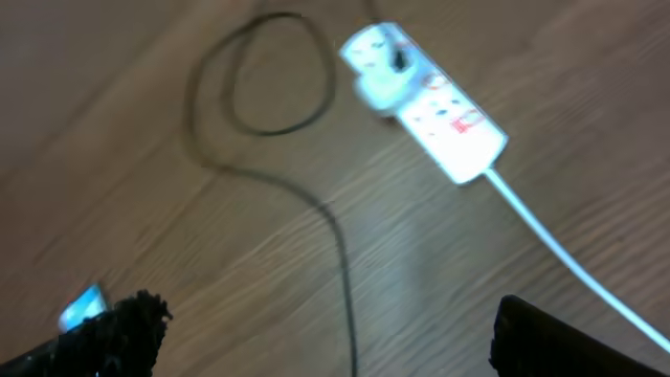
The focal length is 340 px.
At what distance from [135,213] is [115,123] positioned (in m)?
0.15

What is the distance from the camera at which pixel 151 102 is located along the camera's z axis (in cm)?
50.4

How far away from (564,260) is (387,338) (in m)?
0.19

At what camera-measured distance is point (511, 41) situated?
1.163 feet

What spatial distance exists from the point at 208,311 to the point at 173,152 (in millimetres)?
223

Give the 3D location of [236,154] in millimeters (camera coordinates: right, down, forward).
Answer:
(-125, -42, 443)

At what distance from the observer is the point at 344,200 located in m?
0.39

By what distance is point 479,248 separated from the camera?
336 mm

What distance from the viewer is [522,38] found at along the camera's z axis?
352 mm

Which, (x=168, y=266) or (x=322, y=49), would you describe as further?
(x=168, y=266)

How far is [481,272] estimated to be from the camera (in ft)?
1.09

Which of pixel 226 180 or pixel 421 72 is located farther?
pixel 226 180

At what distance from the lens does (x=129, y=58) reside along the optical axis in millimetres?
531

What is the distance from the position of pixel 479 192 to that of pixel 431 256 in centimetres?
8.1

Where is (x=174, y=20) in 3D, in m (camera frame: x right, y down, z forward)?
(-0.240, -0.254, 0.513)

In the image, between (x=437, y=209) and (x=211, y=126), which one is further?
(x=211, y=126)

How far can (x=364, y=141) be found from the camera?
15.35 inches

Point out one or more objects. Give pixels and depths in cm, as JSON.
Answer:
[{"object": "socket strip", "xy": [429, 100], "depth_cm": 34.7}]
